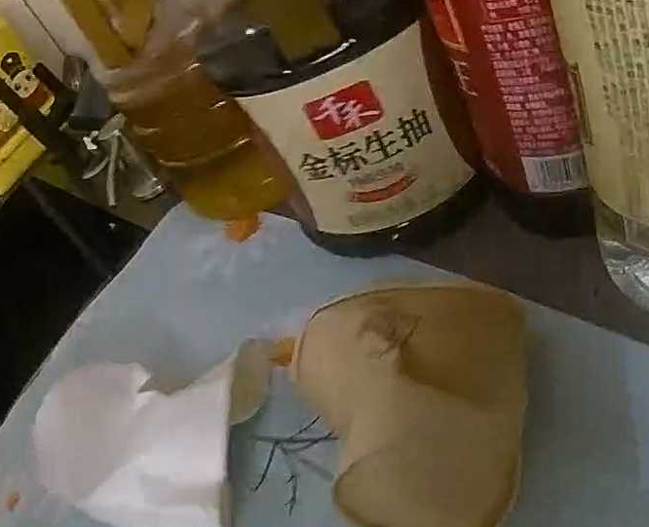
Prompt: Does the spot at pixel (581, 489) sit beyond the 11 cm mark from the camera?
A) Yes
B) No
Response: A

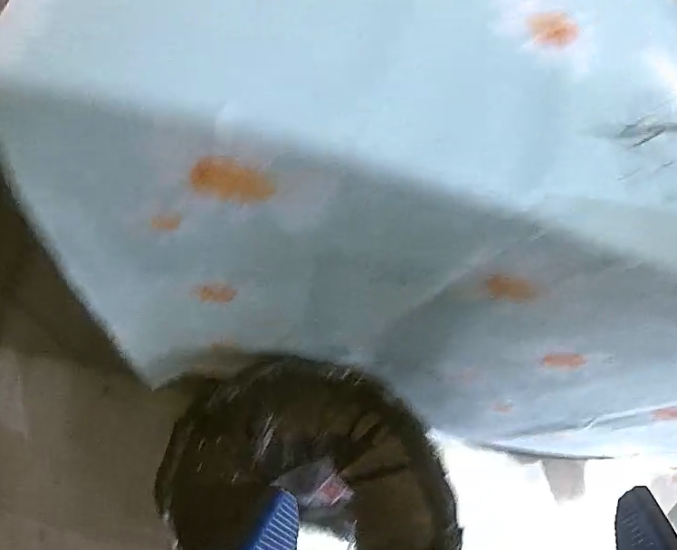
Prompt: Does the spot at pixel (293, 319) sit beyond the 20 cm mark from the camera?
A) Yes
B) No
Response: A

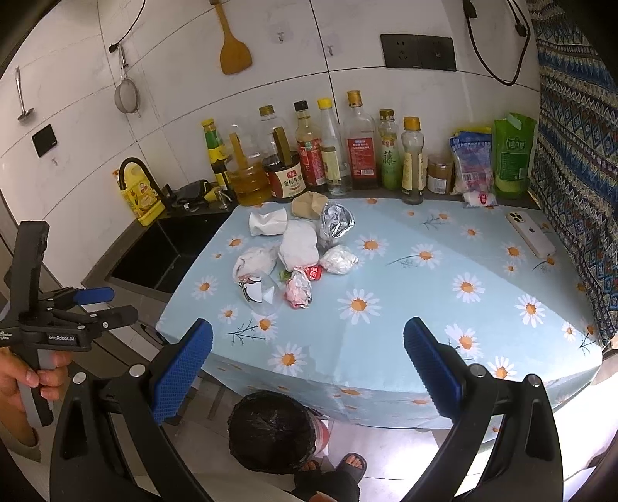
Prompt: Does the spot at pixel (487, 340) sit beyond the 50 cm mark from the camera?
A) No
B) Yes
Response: A

